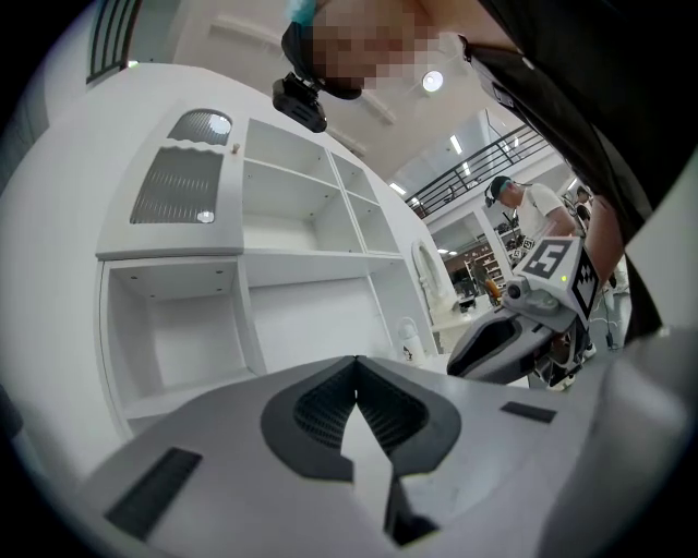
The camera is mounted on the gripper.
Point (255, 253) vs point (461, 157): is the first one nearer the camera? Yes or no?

Yes.

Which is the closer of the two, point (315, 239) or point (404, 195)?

Point (315, 239).

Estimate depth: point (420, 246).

1.74 m.

